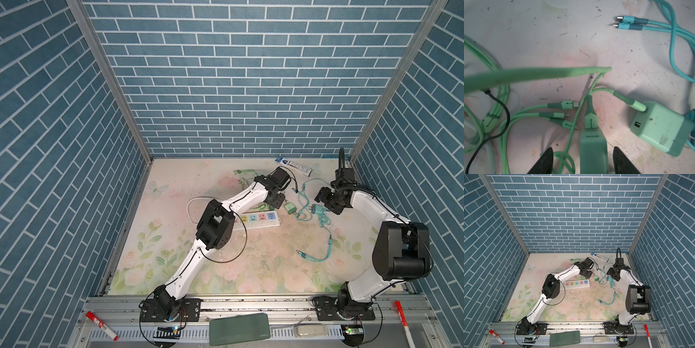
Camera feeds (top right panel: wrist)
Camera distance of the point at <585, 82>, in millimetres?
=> 129 mm
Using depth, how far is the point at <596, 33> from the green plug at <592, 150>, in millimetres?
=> 130 mm
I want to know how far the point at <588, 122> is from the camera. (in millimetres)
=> 111 mm
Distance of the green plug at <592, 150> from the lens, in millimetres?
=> 84 mm
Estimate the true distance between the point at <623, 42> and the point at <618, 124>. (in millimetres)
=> 101 mm
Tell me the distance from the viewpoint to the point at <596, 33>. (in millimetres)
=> 134 mm
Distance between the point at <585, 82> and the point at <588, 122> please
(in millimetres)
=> 48 mm
